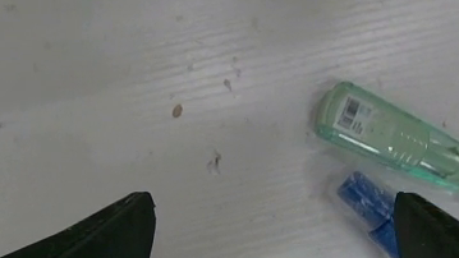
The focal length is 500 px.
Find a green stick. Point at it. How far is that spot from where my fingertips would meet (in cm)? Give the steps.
Where the fingertips would meet: at (270, 203), depth ≈ 14.9 cm
Green stick: at (404, 139), depth ≈ 21.9 cm
Forward = object depth - fingertip depth = 21.9 - 14.9 = 7.0 cm
Right of the fingertips ≈ 5.6 cm
Down from the fingertips ≈ -2.0 cm
Total distance = √(forward² + right² + down²) = √(7.0² + 5.6² + (-2.0)²) = 9.2 cm
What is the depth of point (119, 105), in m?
0.208
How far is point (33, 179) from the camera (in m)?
0.200
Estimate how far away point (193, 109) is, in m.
0.214
